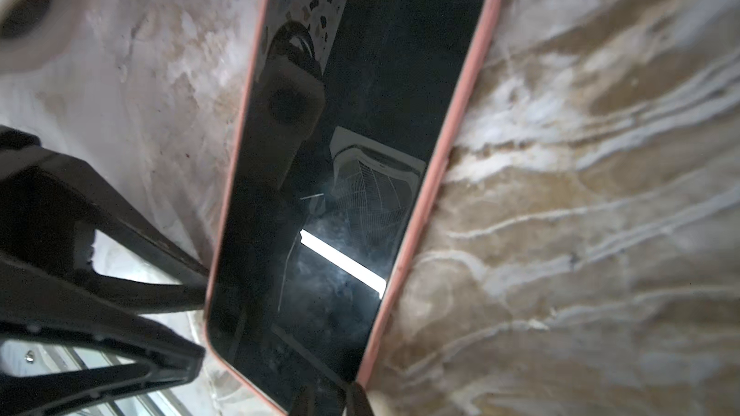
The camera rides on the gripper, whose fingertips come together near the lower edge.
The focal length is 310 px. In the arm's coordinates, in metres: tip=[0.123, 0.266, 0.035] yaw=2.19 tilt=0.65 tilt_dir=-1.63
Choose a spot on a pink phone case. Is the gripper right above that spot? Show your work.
Pink phone case: pixel (399, 275)
Where the gripper would land: (343, 383)
Gap right in the image: about 0.017 m
Gap up in the image: about 0.036 m
Image right, in the arm's axes = (cos(yaw), sin(yaw)) = (cos(2.19), sin(2.19)) = (-0.580, 0.814)
Image up, in the arm's axes = (-sin(yaw), cos(yaw)) = (-0.814, -0.580)
Move = gap right * image right + gap up * image up = 0.017 * (-0.580, 0.814) + 0.036 * (-0.814, -0.580) = (-0.039, -0.007) m
Goal = tip + move = (0.123, 0.266) + (-0.039, -0.007) = (0.084, 0.259) m
Distance to move = sqrt((-0.039)^2 + (-0.007)^2) = 0.040 m
Lined up (within 0.02 m)? 0.040 >= 0.02, so no
